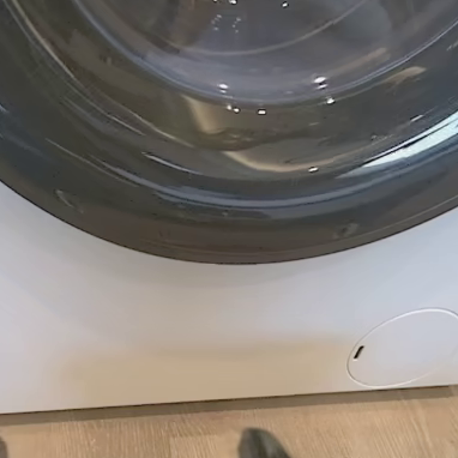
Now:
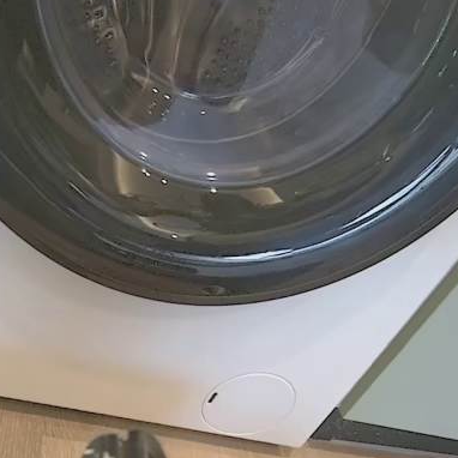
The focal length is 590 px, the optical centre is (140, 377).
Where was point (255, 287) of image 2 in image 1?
[397, 211]
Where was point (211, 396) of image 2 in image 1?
[357, 350]
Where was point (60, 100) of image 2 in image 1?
[92, 50]
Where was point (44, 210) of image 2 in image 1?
[108, 195]
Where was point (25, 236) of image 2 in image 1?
[94, 233]
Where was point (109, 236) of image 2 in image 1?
[195, 204]
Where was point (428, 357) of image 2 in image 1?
out of view
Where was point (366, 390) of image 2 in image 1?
out of view
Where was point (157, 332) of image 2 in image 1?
[277, 297]
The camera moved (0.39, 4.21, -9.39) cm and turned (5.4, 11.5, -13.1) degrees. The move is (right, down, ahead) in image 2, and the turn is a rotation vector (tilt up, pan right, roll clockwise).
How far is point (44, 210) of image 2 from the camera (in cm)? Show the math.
Same point in image 1: (108, 195)
Lens distortion: small
Corrected for the turn = (108, 195) rotated by (-5.4, -11.5, 13.1) degrees = (26, 234)
Shift in y = 234 - 210 = 24 px
Pixels from centre = 234 - 377 = -143 px
Depth = (focal length * move down - pixels from centre * move ahead) / shift = (590 * 4.21 - (-143) * (-9.39)) / 24 = (2483.9 - 1342.77) / 24 = 1141.13 / 24 = 47.5 cm
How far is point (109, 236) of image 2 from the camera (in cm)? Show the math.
Same point in image 1: (195, 204)
Lens distortion: small
Corrected for the turn = (195, 204) rotated by (-5.4, -11.5, 13.1) degrees = (108, 266)
Shift in y = 266 - 236 = 30 px
Pixels from centre = 266 - 377 = -111 px
Depth = (focal length * move down - pixels from centre * move ahead) / shift = (590 * 4.21 - (-111) * (-9.39)) / 30 = (2483.9 - 1042.29) / 30 = 1441.61 / 30 = 48.1 cm
